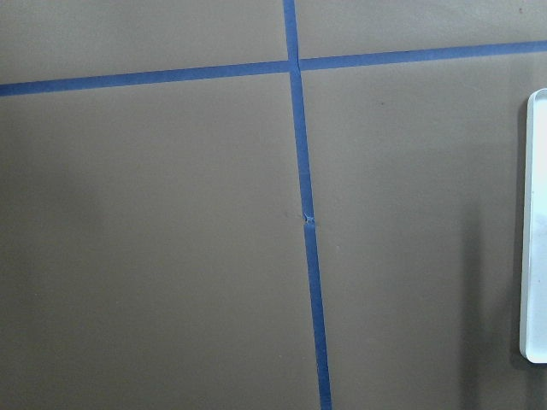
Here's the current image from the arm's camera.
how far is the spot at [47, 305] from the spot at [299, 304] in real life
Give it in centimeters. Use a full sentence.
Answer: The spot at [299, 304] and the spot at [47, 305] are 21.6 centimeters apart.
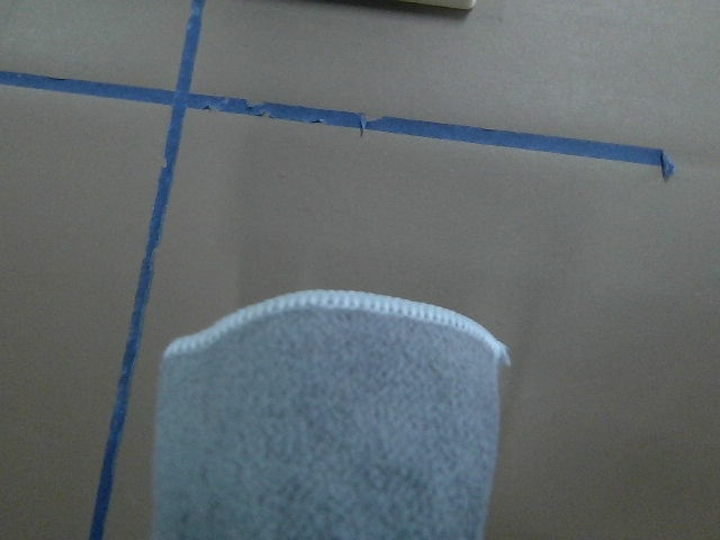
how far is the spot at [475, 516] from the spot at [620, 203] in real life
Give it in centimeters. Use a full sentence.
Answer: The spot at [620, 203] and the spot at [475, 516] are 23.7 centimeters apart.
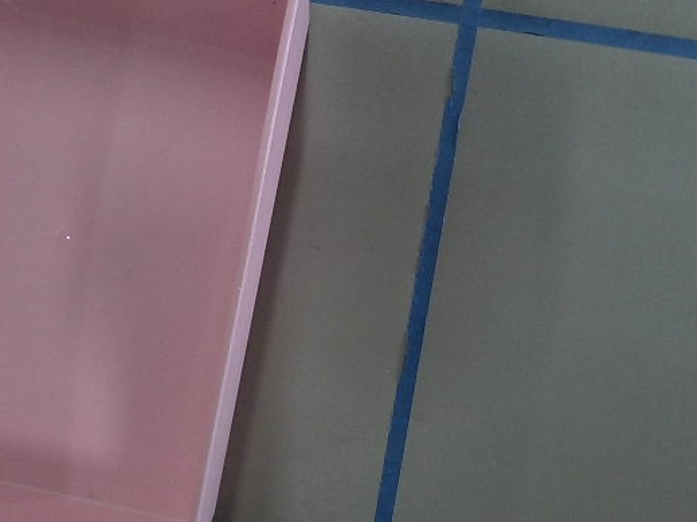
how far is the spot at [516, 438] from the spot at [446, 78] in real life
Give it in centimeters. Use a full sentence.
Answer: The spot at [446, 78] and the spot at [516, 438] are 20.7 centimeters apart.
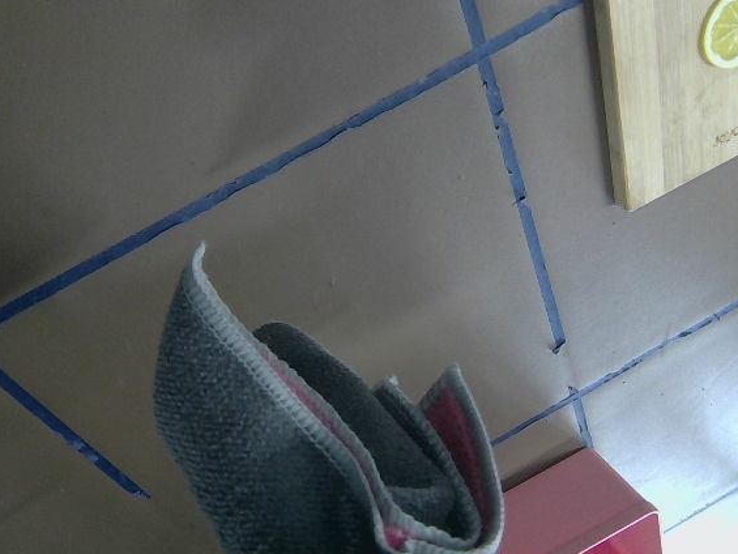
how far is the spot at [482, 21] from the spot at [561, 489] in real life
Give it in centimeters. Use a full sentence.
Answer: The spot at [561, 489] and the spot at [482, 21] are 50.5 centimeters apart.
